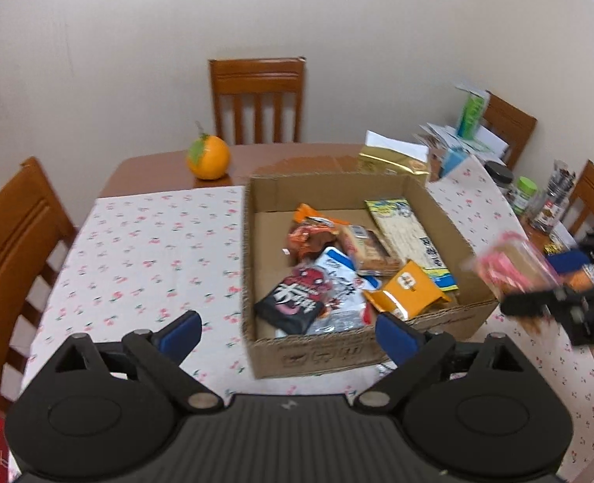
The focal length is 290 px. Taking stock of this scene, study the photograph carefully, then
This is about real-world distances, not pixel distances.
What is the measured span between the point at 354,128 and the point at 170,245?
1.173m

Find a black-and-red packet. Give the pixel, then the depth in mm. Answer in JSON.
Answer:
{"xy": [292, 300], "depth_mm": 275}

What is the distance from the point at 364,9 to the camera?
3.011 ft

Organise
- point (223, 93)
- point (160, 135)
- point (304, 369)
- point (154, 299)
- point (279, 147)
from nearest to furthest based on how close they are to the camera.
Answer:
1. point (304, 369)
2. point (154, 299)
3. point (279, 147)
4. point (223, 93)
5. point (160, 135)

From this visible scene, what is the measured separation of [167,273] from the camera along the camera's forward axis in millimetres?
339

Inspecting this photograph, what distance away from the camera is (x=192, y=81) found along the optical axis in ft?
3.365

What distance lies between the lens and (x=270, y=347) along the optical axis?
0.673 feet

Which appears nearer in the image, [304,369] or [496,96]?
[304,369]

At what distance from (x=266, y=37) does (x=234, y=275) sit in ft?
3.479

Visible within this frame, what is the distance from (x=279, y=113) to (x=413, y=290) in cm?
105.1

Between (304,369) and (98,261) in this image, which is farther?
(98,261)

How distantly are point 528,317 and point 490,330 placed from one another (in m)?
0.200

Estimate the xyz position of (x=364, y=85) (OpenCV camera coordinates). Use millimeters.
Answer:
(312, -708, 1161)

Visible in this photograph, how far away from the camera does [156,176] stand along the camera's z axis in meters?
0.513

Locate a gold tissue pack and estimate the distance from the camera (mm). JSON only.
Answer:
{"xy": [394, 159], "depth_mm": 485}

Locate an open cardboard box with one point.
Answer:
[249,257]

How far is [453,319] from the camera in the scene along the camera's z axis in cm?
23.1

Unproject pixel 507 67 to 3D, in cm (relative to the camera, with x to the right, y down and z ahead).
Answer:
(116.4, -95.9, 106.0)

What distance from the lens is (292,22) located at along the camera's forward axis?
0.929 meters

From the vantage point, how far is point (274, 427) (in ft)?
0.165
